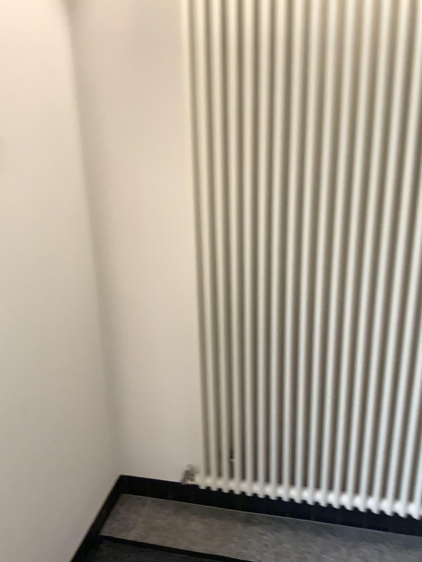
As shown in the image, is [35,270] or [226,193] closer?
[35,270]

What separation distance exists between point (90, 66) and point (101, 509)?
1.64m

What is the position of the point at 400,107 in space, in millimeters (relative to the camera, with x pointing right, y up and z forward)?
(528, 466, 1302)

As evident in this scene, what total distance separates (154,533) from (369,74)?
1.77m

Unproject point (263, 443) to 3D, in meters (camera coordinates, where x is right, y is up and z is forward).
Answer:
(0.20, -0.63, 1.74)

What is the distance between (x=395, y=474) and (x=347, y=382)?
386mm

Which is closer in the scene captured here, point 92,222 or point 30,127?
point 30,127

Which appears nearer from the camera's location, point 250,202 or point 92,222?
point 250,202

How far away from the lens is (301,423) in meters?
1.69

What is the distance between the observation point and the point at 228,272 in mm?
1581

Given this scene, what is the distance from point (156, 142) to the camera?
1.57 meters

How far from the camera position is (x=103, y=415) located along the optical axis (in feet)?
5.92

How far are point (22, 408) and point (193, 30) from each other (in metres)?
1.18

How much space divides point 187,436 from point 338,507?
630mm

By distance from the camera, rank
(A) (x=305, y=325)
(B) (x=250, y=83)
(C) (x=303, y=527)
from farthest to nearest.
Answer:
(C) (x=303, y=527) > (A) (x=305, y=325) > (B) (x=250, y=83)

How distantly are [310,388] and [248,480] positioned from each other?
0.46m

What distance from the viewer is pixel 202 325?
1.66m

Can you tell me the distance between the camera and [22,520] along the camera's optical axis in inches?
51.2

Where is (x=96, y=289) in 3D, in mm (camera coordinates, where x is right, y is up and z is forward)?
(-421, -56, 1738)

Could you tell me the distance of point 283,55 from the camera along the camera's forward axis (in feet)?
4.34

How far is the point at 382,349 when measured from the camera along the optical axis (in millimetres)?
1530

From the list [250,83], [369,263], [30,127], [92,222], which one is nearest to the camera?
[30,127]

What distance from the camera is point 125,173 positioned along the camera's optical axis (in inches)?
64.3
